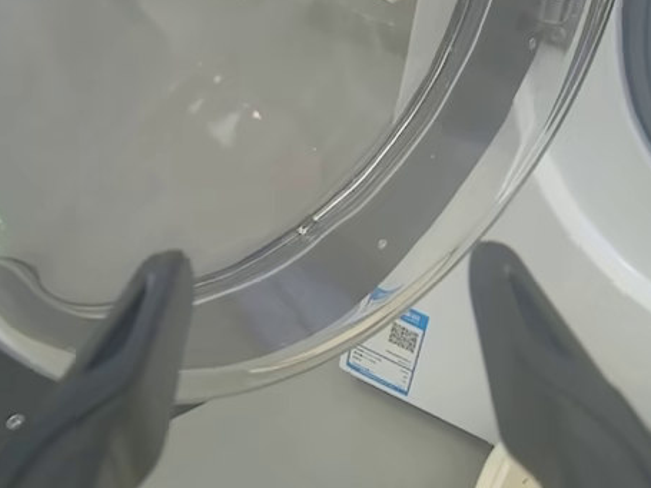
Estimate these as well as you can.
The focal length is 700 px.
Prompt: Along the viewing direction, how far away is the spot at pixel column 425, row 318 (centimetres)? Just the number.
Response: 58.4

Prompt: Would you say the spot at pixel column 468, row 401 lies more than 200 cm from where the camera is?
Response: No

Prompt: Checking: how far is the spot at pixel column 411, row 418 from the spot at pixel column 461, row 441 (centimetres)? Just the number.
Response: 4.9

